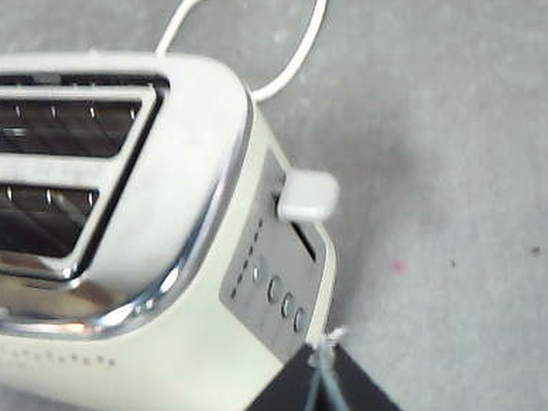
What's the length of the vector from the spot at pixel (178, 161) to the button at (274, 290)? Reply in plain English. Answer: About 8.4 cm.
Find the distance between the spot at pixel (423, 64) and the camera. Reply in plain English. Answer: That's 50.5 cm.
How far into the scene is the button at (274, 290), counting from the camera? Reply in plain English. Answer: I'd say 32.3 cm.
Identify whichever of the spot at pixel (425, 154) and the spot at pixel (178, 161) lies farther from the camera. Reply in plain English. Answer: The spot at pixel (425, 154) is deeper.
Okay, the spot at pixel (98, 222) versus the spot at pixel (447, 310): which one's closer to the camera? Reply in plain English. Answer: The spot at pixel (98, 222) is the nearer one.
